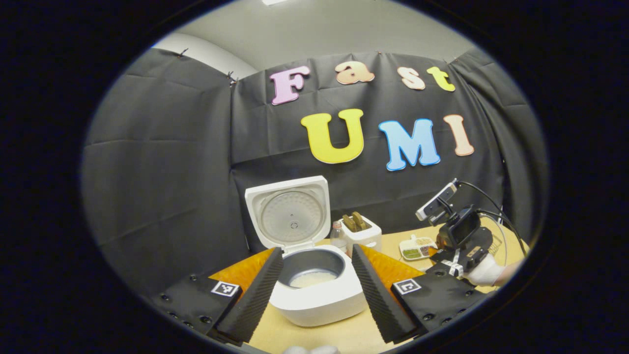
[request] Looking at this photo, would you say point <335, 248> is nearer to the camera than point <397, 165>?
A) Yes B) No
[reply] A)
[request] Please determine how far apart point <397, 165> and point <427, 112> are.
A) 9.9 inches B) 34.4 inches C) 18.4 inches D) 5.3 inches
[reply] C)
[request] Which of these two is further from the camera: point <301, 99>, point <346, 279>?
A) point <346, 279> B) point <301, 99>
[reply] B)
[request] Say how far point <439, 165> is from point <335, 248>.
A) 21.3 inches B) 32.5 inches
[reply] B)
